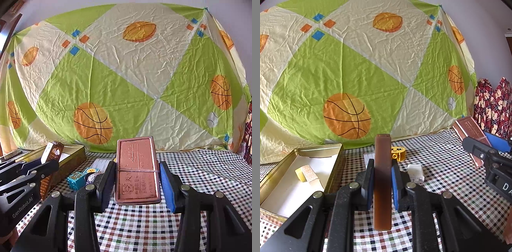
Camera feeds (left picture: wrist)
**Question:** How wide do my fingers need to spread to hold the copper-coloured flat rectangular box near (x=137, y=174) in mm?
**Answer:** 41

